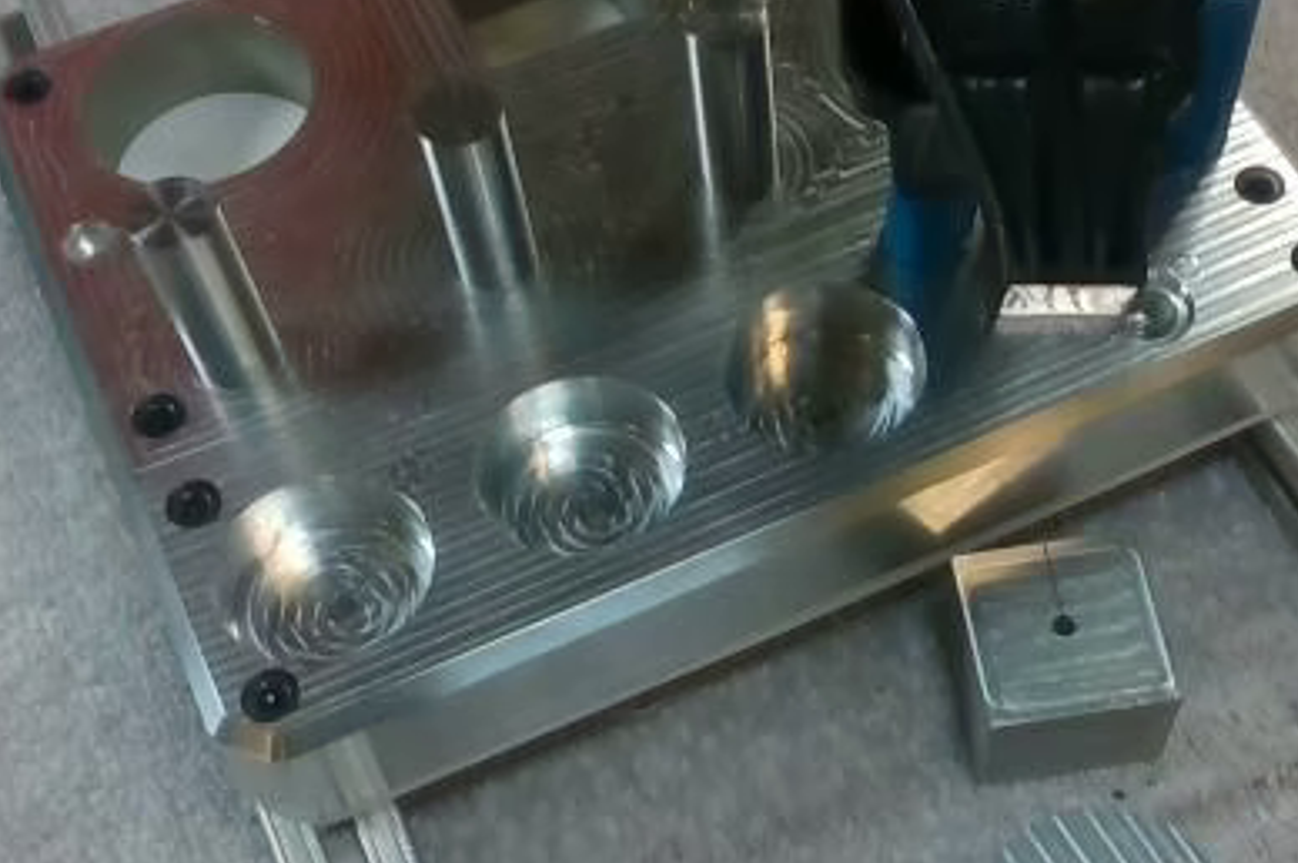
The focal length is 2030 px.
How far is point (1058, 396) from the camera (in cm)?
40.2
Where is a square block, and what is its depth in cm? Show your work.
Location: (1065, 663)
Edges: (1048, 542), (1081, 767)
Span in the image = sqrt((1081 - 1048)^2 + (767 - 542)^2) = 227 px
Real span ≈ 4.6 cm
Depth = focal length * real span / span in the image = 2030 * 4.6 / 227 = 41.1 cm
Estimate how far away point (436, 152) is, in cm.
37.8
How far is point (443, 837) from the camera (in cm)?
41.7
